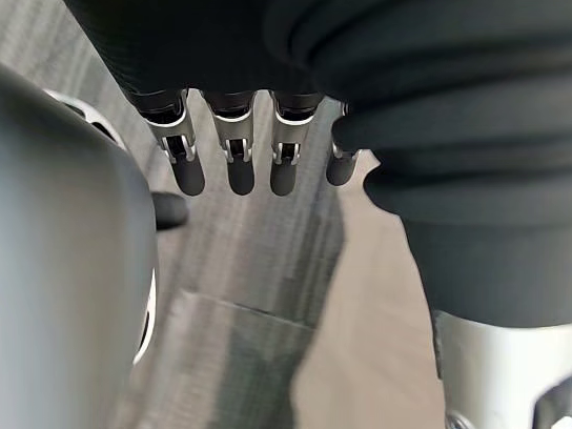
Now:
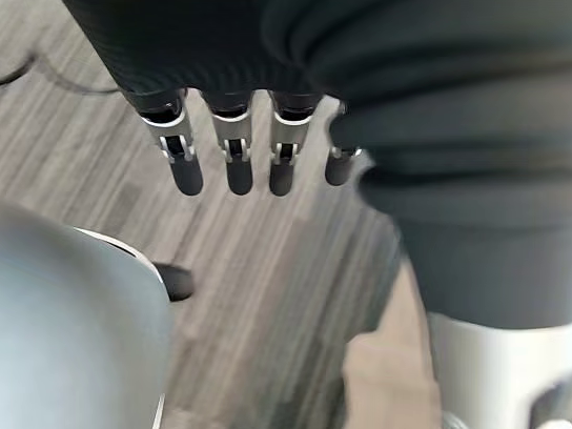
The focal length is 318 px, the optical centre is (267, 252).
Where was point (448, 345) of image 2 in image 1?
on the gripper
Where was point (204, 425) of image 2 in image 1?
[212, 304]
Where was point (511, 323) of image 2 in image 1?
on the gripper
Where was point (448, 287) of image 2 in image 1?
on the gripper
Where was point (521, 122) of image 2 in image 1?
on the gripper
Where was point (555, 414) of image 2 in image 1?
on the gripper
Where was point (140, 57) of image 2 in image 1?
on the gripper
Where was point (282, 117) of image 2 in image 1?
on the gripper
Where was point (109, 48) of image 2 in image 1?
on the gripper
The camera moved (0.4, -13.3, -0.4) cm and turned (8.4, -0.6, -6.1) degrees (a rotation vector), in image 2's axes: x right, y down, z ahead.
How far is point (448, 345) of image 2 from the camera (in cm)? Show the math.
In image 1: it moves with the camera, so can't triangulate
Estimated depth ~ 6.7 cm
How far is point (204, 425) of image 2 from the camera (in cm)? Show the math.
In image 1: (212, 304)
Lens distortion: small
Corrected for the turn = (212, 304) rotated by (-8.4, 0.6, 6.1) degrees = (206, 347)
Disparity in y = 347 - 425 = -78 px
Pixels from centre = 347 - 252 = 95 px
Depth = (focal length * move down - pixels from centre * move ahead) / disparity = (318 * (-13.3) - 95 * (-0.4)) / (-78) = (-4229.4 - (-38)) / (-78) = -4191.4 / (-78) = 53.7 cm
